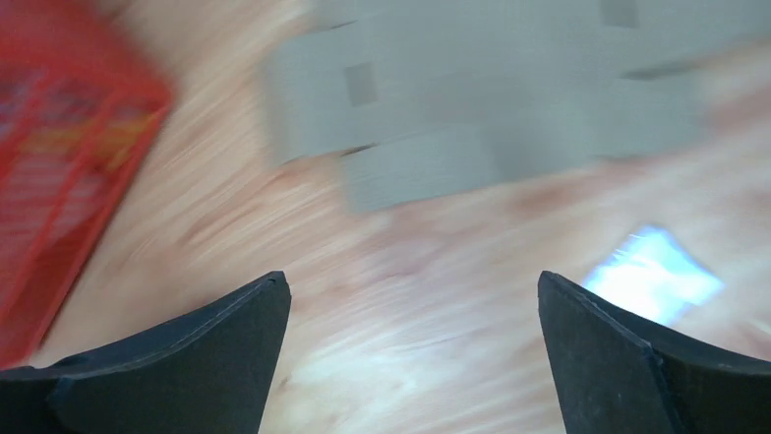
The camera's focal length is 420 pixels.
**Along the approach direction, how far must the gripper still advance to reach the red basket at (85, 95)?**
7.3 in

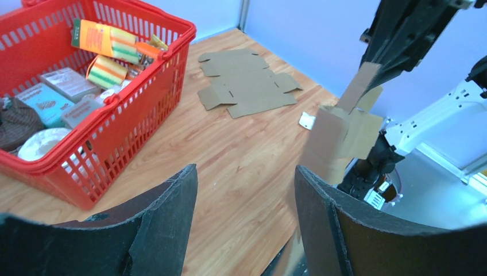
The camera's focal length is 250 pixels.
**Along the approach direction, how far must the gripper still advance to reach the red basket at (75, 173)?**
5.0 in

